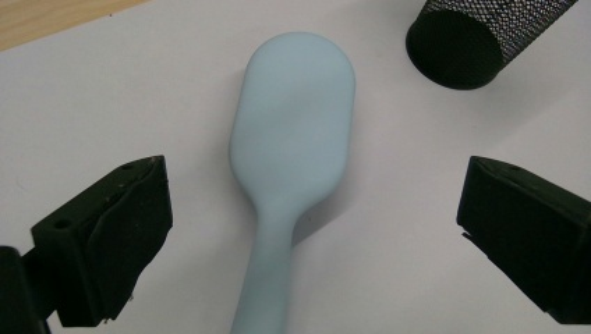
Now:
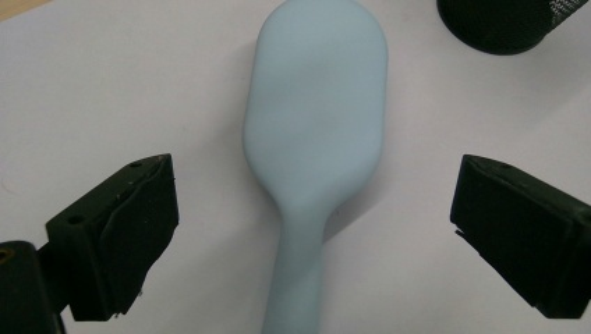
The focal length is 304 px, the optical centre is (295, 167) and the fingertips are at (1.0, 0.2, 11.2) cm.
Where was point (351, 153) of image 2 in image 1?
[320, 165]
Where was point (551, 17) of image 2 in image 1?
[502, 56]
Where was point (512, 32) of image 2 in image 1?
[467, 69]
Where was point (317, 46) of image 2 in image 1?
[296, 75]
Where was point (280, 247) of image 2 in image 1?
[255, 245]
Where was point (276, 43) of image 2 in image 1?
[262, 72]
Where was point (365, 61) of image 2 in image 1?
[335, 90]
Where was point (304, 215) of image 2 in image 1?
[277, 215]
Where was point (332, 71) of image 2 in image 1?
[307, 96]
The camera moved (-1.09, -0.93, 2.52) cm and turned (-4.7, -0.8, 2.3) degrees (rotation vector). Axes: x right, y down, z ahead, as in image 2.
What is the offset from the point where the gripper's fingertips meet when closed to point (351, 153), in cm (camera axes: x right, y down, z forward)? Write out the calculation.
Same point in image 1: (320, 165)
Lens distortion: small
Without the rotation = (320, 165) rotated by (4.7, 0.8, -2.3) degrees = (324, 139)
Shift in x = 324 - 351 = -27 px
Pixels from centre = 324 - 295 = 29 px
Depth = (focal length * move right - pixels from centre * move ahead) / shift = (304 * (-1.09) - 29 * 2.52) / (-27) = (-331.36 - 73.08) / (-27) = -404.44 / (-27) = 15.0 cm
Right of the camera = (x - centre x) * depth / focal length = (351 - 295) * 15.0 / 304 = 2.8 cm
Down from the camera = (y - centre y) * depth / focal length = (153 - 167) * 15.0 / 304 = -0.7 cm
From the fingertips = (right, down, depth) - fingertips = (2.8, -0.7, 15.0) - (1.0, 0.2, 11.2) = (1.8, -0.9, 3.8) cm
Would closing now pinch that exact spot? no
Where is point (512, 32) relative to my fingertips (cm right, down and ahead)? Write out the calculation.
Same point in image 1: (467, 69)
Lens distortion: small
Without the rotation = (467, 69) rotated by (4.7, 0.8, -2.3) degrees = (473, 32)
Shift in x = 473 - 512 = -39 px
Pixels from centre = 473 - 295 = 178 px
Depth = (focal length * move right - pixels from centre * move ahead) / shift = (304 * (-1.09) - 178 * 2.52) / (-39) = (-331.36 - 448.56) / (-39) = -779.92 / (-39) = 20.0 cm
Right of the camera: about 14.4 cm
Down from the camera: about -9.0 cm
From the fingertips = (right, down, depth) - fingertips = (14.4, -9.0, 20.0) - (1.0, 0.2, 11.2) = (13.4, -9.2, 8.8) cm
Would closing now pinch that exact spot? no
